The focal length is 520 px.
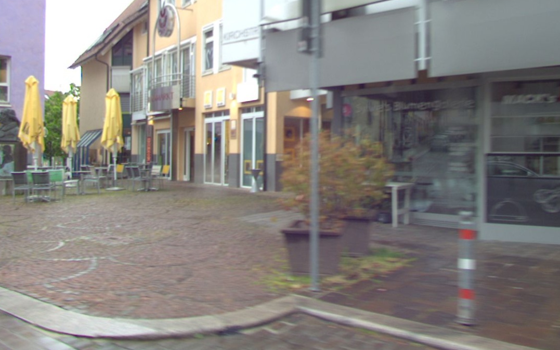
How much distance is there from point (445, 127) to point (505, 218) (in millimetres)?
2126

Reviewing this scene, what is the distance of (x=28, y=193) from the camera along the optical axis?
47.1 ft

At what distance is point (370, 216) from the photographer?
6.68 metres

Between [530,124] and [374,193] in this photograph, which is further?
[530,124]

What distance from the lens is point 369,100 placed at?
11.2 metres

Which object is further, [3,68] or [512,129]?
[3,68]

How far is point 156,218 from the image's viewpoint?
1084 cm

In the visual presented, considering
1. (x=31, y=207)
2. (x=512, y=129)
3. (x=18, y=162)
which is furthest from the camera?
(x=18, y=162)

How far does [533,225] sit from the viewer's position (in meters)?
8.01

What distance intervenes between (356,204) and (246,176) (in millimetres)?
12651

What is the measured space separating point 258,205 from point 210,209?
1306mm

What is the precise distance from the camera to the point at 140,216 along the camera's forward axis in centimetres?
1120

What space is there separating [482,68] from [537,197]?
2.46 meters

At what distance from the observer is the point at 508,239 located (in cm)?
808

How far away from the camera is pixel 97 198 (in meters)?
15.5

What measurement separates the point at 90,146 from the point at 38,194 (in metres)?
17.9

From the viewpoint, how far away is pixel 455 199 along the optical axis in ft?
31.1

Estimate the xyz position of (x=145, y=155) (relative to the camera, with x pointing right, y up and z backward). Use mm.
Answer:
(-7758, 1098, -29521)

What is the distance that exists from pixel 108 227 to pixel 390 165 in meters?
5.59

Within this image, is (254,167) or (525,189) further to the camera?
(254,167)

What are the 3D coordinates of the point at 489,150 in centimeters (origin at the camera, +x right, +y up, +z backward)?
(324, 38, -817)

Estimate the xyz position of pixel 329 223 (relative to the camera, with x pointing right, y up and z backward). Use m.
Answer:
(0.92, -0.87, -9.69)

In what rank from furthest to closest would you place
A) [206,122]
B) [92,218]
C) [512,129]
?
1. [206,122]
2. [92,218]
3. [512,129]
